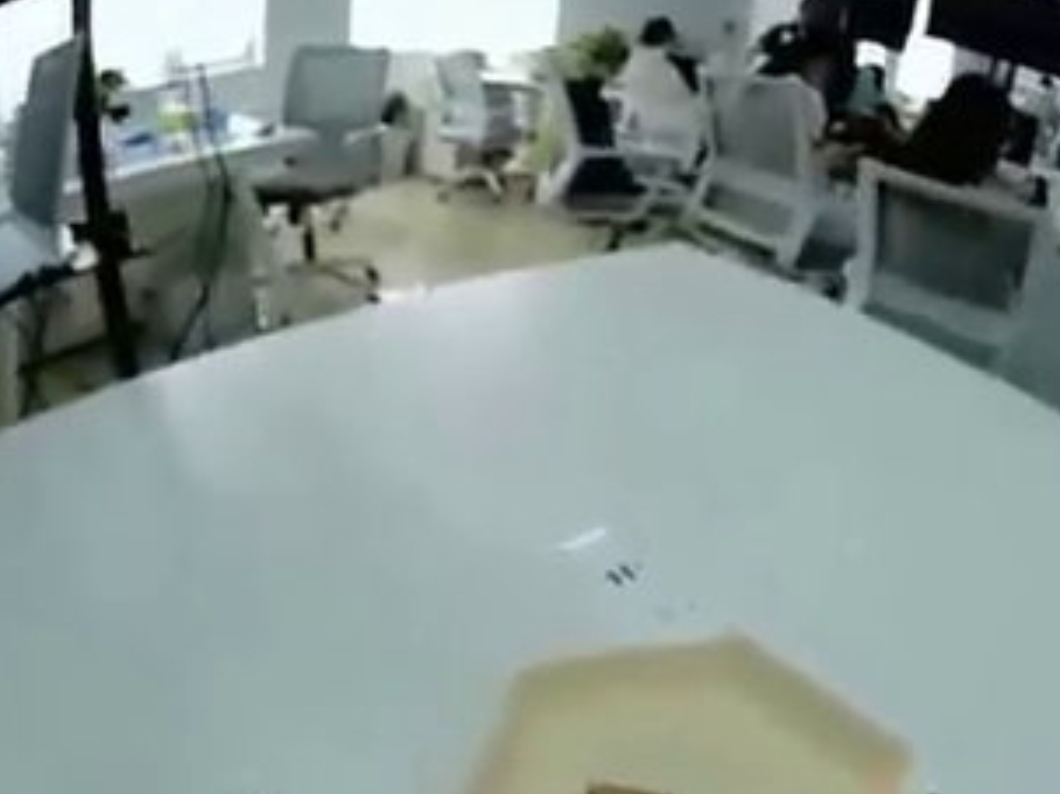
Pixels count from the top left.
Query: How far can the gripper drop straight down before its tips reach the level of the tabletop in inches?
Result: approx. 7.4 inches
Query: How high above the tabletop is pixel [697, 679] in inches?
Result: approx. 0.7 inches
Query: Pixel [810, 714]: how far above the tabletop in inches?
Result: approx. 0.9 inches
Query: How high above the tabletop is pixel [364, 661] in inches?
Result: approx. 0.0 inches
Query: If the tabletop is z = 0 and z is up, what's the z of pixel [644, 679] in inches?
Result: approx. 0.7 inches
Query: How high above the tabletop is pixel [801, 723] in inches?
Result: approx. 0.7 inches
